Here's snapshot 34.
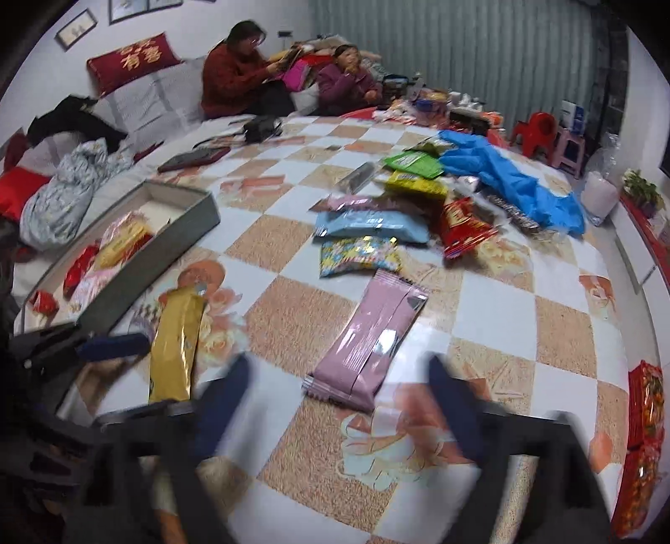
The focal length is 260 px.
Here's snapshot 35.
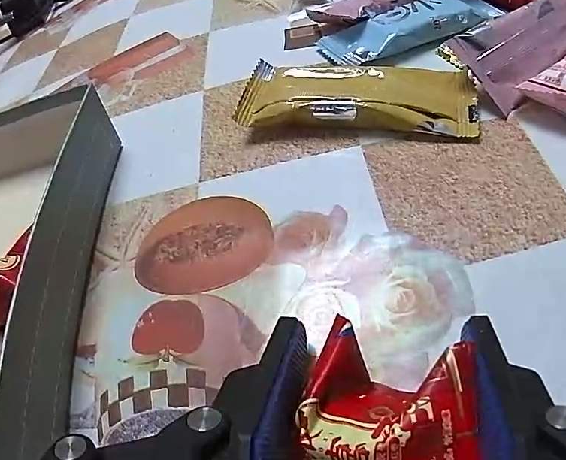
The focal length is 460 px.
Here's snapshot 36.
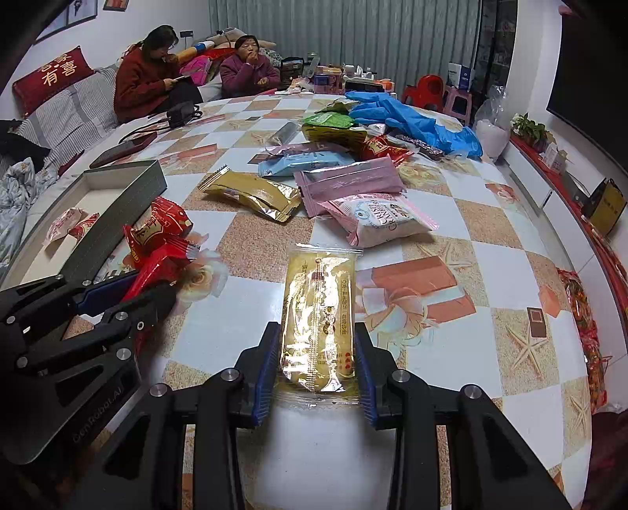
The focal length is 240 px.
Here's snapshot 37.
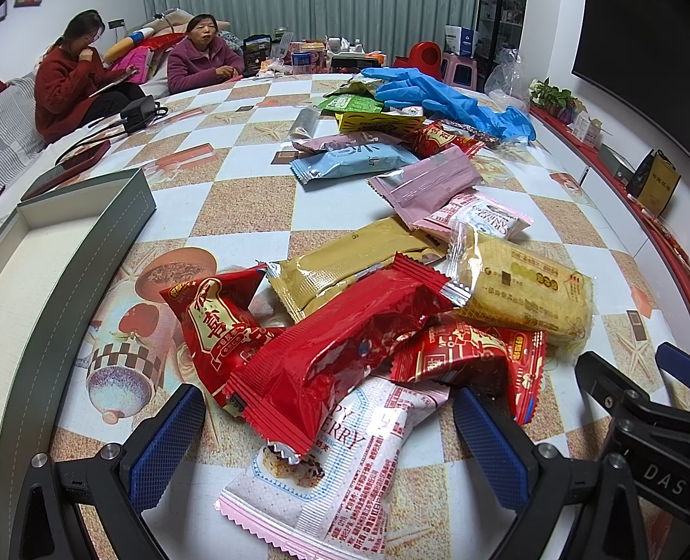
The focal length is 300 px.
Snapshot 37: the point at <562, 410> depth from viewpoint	0.104m
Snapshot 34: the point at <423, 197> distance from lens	0.224m
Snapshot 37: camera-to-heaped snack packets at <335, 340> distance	0.082m
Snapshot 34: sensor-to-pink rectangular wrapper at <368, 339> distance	0.145m
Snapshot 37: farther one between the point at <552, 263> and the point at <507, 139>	the point at <507, 139>
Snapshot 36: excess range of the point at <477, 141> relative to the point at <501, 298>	0.121m
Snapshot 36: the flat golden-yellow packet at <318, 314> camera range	0.118m
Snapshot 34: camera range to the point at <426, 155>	0.320m
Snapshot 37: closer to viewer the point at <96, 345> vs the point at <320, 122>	the point at <96, 345>
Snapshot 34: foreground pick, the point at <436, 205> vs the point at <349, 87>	the point at <436, 205>
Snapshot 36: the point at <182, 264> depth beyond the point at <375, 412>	0.072m
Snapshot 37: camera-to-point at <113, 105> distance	0.829m
